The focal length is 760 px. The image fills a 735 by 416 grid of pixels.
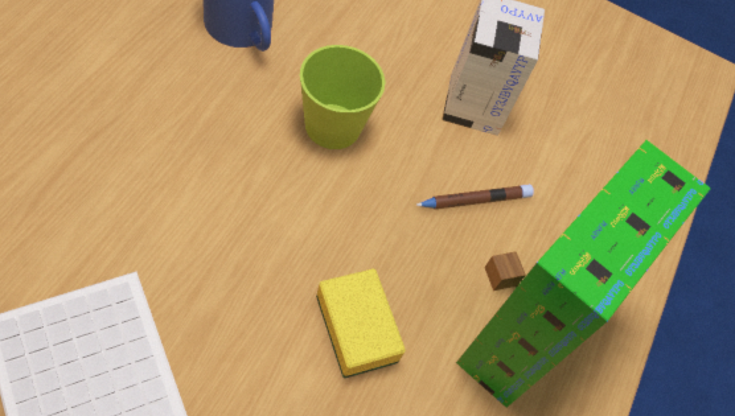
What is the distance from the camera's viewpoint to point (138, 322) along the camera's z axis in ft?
2.152

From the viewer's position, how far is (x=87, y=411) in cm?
61.2

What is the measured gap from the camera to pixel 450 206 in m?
0.781

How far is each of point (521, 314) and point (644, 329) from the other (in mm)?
244

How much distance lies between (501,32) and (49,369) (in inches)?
20.18

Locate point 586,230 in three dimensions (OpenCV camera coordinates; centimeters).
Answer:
(15.7, 1.6, 54.0)

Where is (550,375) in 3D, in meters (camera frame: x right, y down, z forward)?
(0.174, 0.159, 0.711)

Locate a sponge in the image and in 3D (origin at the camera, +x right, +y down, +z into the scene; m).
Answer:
[360, 322], at (-0.006, 0.102, 0.673)

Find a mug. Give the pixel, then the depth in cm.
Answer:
(238, 11), 80.2 cm

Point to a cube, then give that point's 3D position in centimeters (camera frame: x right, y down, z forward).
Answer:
(504, 271), at (13.3, 6.1, 73.0)

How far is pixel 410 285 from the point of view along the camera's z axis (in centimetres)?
73.5

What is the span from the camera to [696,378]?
155.6 centimetres

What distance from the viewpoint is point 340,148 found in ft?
2.631

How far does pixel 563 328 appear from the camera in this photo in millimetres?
546

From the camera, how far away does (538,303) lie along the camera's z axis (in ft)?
1.800
